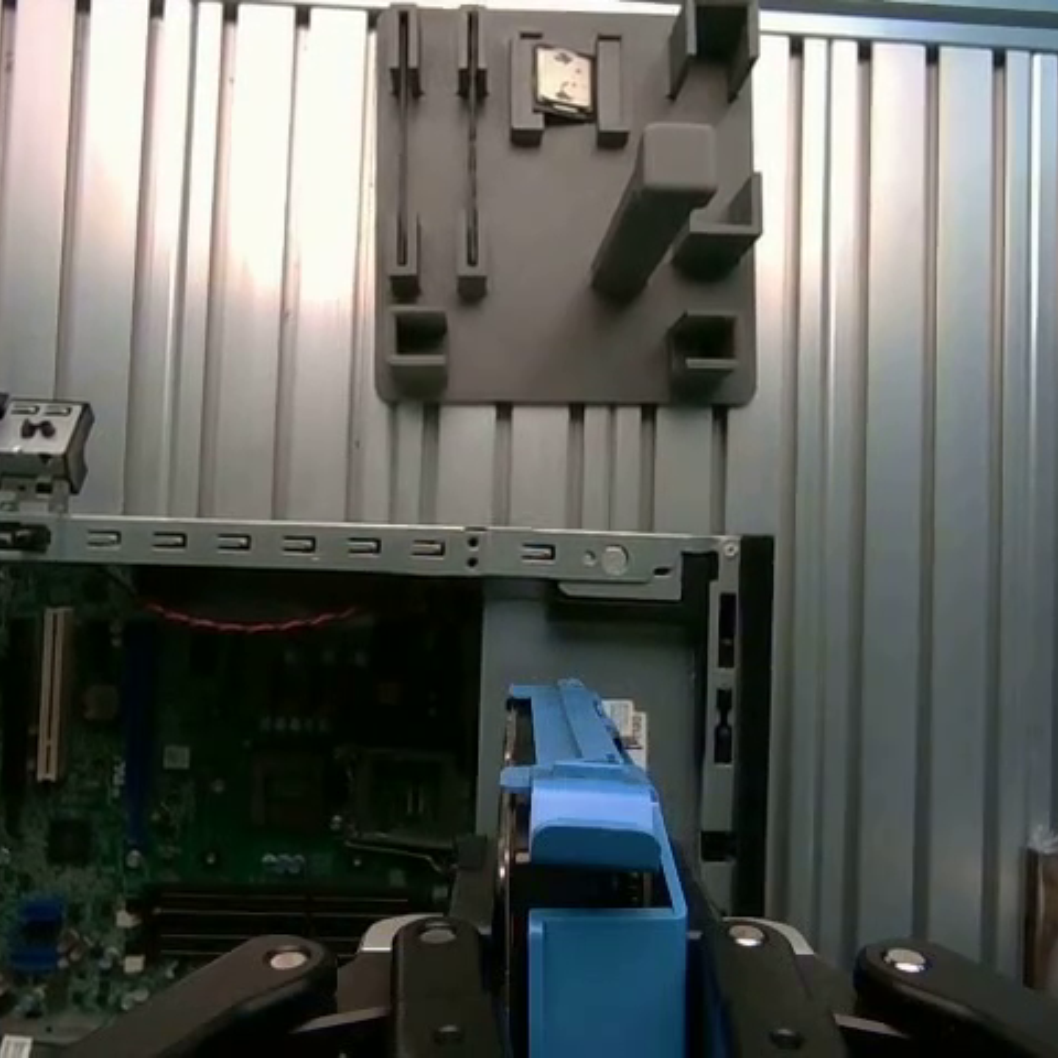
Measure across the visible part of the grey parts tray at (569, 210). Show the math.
True size ≈ 19.9 cm
Opposite edges: (377, 200), (758, 204)
Size in the image = √((758 - 377)² + (204 - 200)²) = 381 px
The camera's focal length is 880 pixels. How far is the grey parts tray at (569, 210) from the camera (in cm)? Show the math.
Distance = focal length · true size / size in the image = 880 · 19.9 / 381 = 46.0 cm
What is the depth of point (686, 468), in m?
0.48
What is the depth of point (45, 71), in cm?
46.9
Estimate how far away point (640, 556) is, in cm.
30.2
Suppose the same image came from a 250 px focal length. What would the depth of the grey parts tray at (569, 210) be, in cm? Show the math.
Distance = focal length · true size / size in the image = 250 · 19.9 / 381 = 13.1 cm
